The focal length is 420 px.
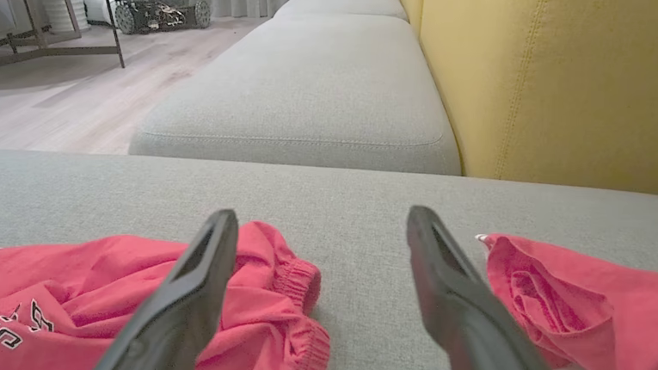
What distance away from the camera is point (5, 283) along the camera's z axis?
0.301 m

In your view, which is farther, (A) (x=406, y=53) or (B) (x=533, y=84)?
(A) (x=406, y=53)

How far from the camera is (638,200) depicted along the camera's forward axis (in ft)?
1.521

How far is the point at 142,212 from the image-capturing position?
39.6 cm

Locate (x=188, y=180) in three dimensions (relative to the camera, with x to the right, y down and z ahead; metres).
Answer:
(-0.154, -0.005, 0.462)

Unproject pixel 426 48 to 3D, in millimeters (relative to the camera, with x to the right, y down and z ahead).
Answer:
(281, -396, 1239)

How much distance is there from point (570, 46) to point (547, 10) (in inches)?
1.97

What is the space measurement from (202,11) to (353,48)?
261.8 cm

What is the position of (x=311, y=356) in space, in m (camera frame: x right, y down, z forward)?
(-0.008, 0.082, 0.202)

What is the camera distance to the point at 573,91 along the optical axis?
0.529 meters

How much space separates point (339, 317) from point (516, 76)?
0.424 meters

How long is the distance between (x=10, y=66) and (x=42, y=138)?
4.058 ft

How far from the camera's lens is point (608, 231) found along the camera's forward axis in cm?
39.1

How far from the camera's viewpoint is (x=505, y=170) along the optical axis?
0.609 metres

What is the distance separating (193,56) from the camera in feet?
8.119

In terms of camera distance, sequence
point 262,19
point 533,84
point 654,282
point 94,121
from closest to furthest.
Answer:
point 654,282, point 533,84, point 94,121, point 262,19

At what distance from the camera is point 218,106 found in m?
0.726

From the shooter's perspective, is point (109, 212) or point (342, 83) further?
point (342, 83)

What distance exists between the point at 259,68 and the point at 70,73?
1.803m

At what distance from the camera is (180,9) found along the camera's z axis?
3.163m

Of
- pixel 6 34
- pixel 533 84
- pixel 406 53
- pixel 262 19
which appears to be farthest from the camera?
pixel 262 19

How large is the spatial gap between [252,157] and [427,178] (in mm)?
301

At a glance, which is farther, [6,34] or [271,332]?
[6,34]
